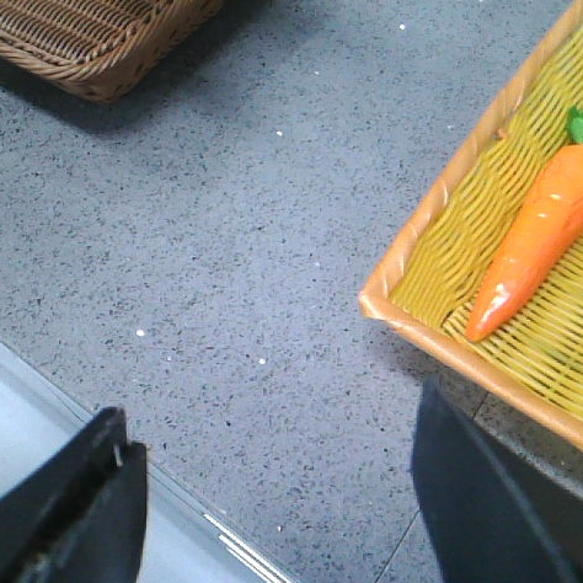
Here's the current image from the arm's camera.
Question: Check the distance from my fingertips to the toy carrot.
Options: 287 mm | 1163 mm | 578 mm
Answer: 287 mm

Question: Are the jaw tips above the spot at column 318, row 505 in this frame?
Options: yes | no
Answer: yes

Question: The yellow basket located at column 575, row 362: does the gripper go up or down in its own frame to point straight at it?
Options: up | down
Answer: down

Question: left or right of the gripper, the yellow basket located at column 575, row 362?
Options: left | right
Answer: right

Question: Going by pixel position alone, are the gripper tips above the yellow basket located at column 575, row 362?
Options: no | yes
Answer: no

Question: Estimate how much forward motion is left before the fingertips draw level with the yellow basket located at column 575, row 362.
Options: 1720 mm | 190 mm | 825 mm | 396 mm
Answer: 190 mm

